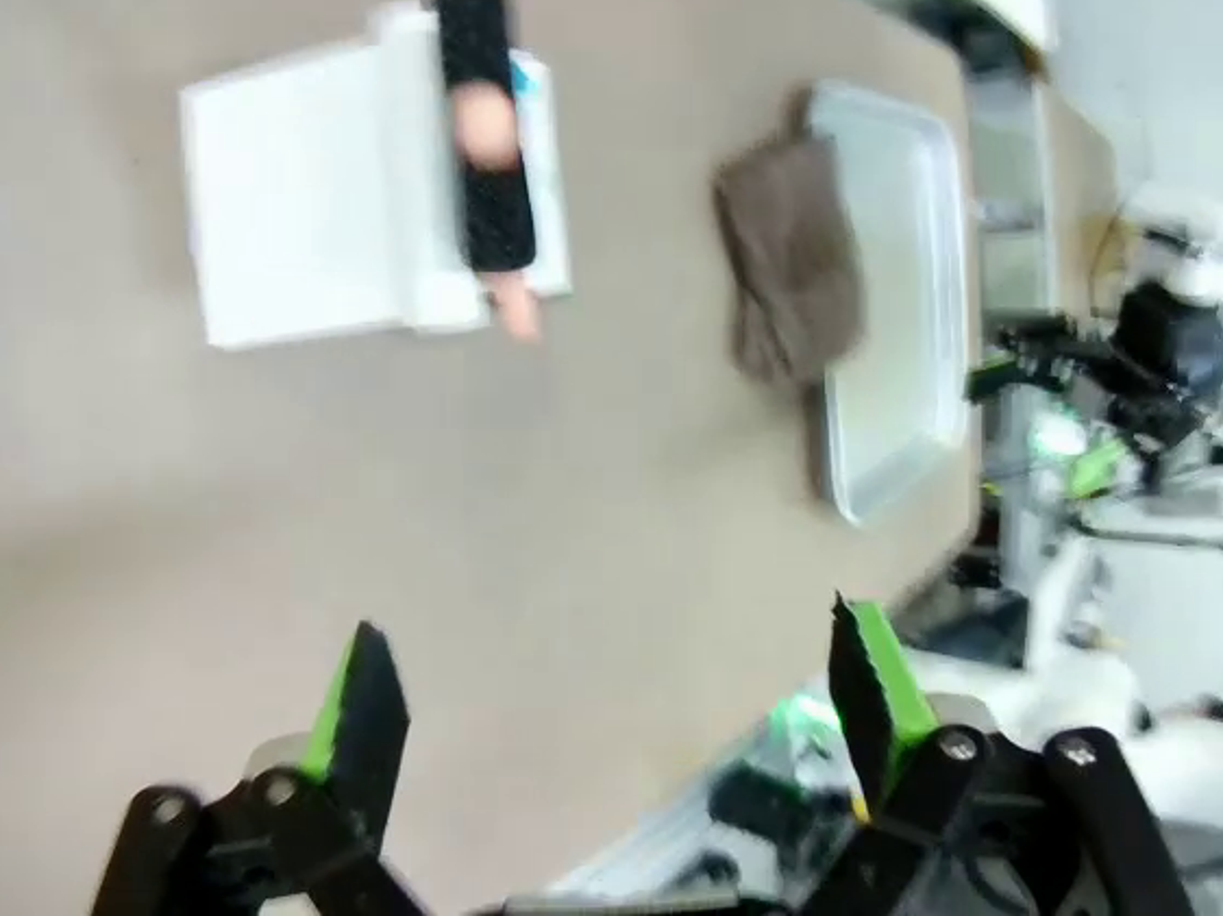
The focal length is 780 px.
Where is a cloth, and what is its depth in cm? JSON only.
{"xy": [788, 240], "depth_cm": 52.7}
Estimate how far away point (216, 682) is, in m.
0.29
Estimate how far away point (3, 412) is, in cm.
21.9
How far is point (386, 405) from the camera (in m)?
0.34
